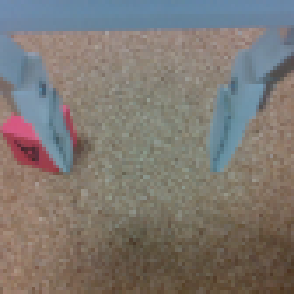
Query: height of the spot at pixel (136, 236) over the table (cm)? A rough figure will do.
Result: Its height is 0 centimetres.
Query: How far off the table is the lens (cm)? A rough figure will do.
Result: It's 22 centimetres up.
